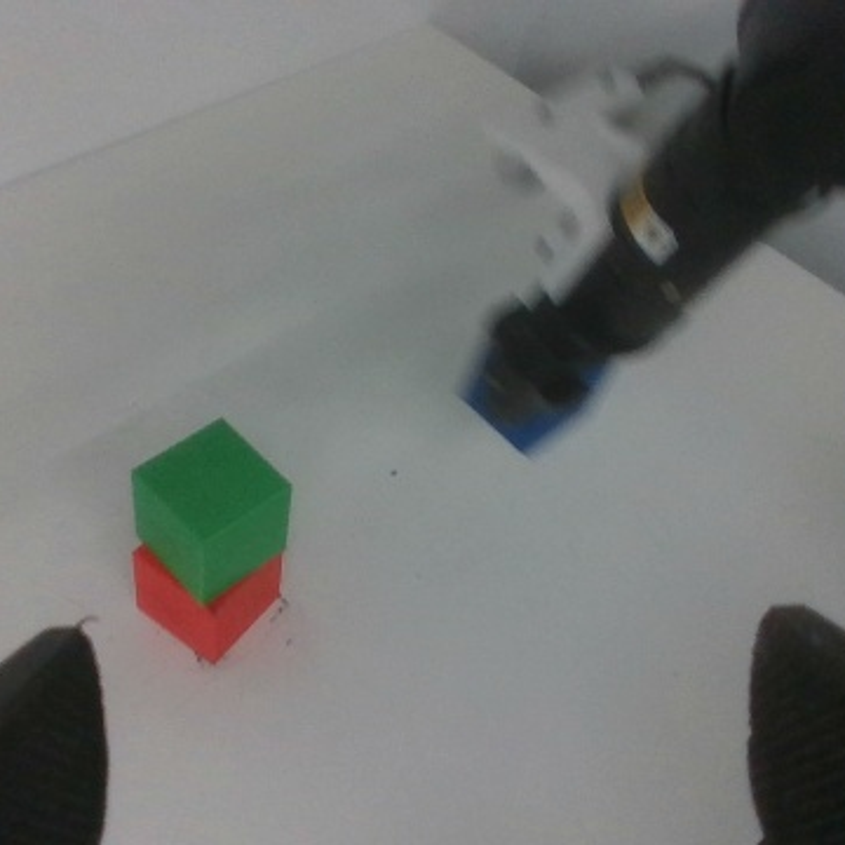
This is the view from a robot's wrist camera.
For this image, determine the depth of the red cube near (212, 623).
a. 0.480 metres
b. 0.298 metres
a
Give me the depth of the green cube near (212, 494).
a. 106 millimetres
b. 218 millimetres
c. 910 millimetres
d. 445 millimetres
d
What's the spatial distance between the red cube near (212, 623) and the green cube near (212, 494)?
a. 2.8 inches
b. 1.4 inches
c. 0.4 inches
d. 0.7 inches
a
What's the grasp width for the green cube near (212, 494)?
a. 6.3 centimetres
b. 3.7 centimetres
a
